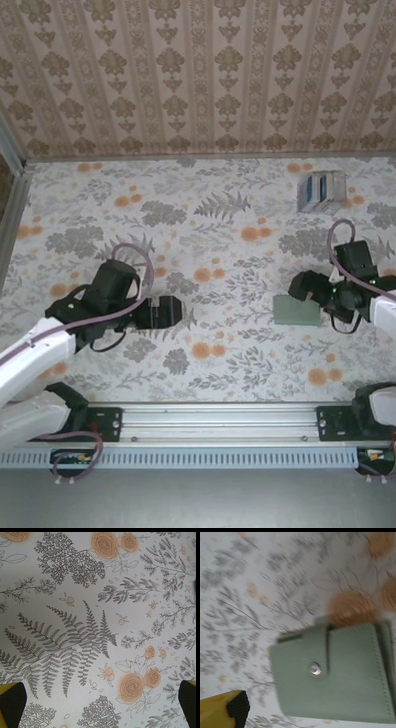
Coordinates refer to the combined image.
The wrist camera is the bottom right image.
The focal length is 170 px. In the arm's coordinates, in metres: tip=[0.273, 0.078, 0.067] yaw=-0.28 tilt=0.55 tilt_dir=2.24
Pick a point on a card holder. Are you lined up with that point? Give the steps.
Card holder: at (334, 674)
Where the gripper would land: (346, 673)
Offset right in the picture ≈ -0.010 m
Offset up in the picture ≈ -0.002 m
Picture right, in the arm's axes = (cos(yaw), sin(yaw)) = (cos(-0.28), sin(-0.28)) = (0.961, -0.276)
Picture up, in the arm's axes = (-sin(yaw), cos(yaw)) = (0.276, 0.961)
Move = offset right × picture right + offset up × picture up = -0.010 × (0.961, -0.276) + (-0.002) × (0.276, 0.961) = (-0.010, 0.001) m
Goal = tip + move = (0.273, 0.078) + (-0.010, 0.001) = (0.263, 0.079) m
Distance to move = √((-0.010)² + 0.001²) = 0.010 m
Lined up (within 0.02 m)? 0.010 < 0.02, so yes
